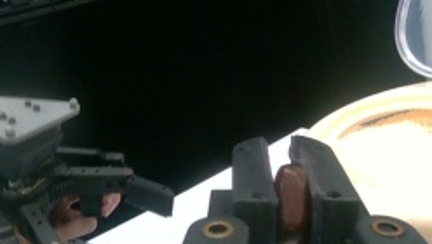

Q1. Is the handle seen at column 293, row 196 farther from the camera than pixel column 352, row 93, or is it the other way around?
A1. pixel column 352, row 93

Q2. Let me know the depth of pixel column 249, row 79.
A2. 1452 mm

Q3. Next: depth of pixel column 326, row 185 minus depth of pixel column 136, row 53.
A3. -1147 mm

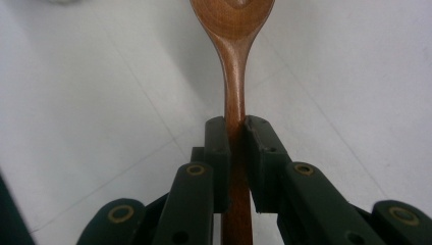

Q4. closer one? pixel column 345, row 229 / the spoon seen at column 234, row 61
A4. pixel column 345, row 229

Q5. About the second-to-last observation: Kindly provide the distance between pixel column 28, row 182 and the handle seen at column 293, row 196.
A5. 247 mm

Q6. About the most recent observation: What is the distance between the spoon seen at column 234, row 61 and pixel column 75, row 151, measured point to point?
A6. 128 mm

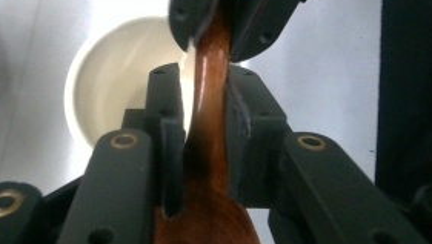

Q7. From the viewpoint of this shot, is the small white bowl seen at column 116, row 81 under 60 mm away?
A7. no

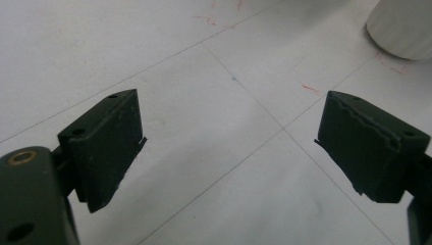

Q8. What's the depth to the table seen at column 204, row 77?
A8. 159 mm

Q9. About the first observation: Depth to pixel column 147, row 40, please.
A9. 1239 mm

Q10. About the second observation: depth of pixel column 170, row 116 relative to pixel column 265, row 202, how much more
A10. 83 mm

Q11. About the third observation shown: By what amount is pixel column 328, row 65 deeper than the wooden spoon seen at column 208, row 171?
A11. 101 mm

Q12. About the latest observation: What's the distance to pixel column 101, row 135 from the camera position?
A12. 70 mm

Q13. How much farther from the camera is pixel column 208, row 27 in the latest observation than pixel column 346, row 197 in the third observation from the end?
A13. 36 mm

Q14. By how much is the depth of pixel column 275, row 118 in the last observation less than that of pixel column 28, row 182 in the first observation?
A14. 130 mm

